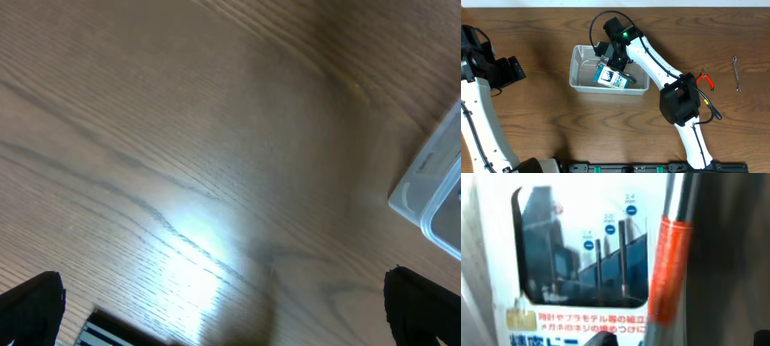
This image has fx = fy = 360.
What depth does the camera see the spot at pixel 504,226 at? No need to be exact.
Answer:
14 centimetres
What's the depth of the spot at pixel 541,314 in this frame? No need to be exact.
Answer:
14 centimetres
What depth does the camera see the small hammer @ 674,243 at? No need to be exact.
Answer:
11 centimetres
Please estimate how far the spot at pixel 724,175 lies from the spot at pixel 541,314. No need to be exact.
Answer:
9 centimetres
